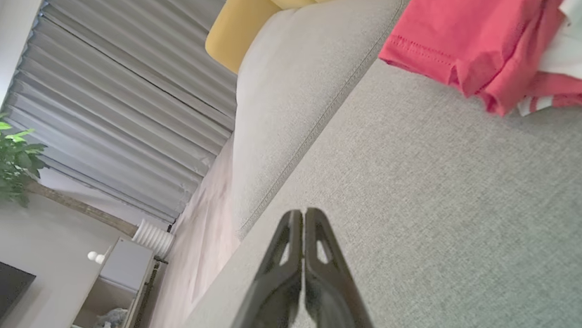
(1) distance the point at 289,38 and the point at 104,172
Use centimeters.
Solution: 338.9
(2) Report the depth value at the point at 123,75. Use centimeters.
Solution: 350.2
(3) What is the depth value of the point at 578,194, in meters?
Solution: 0.133
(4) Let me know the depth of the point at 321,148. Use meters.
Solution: 0.387
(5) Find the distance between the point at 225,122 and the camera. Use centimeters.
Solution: 376.2
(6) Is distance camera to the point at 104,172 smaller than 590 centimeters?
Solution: Yes.
